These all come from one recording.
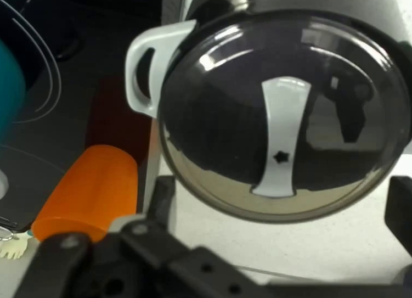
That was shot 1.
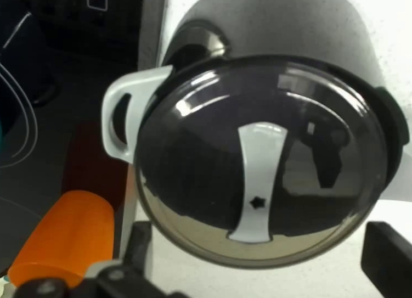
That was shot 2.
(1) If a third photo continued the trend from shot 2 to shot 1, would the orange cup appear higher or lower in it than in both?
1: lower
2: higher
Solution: 2
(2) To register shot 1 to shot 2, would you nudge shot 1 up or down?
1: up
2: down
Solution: 2
